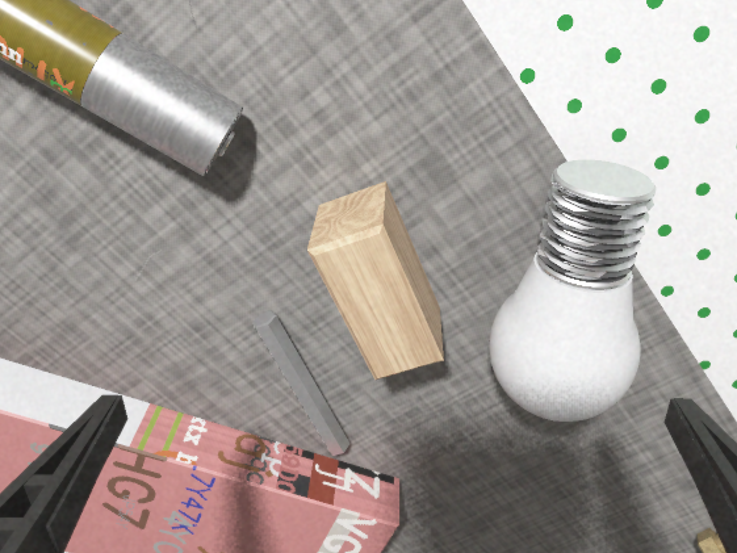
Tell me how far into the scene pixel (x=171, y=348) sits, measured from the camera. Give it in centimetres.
about 22.5 centimetres
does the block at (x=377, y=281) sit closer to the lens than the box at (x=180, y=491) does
yes
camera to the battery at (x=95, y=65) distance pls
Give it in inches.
about 6.1 inches
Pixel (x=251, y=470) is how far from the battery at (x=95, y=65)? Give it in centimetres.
about 14.1 centimetres
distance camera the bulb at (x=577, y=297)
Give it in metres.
about 0.166 metres
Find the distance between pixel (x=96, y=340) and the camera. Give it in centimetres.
about 22.5 centimetres
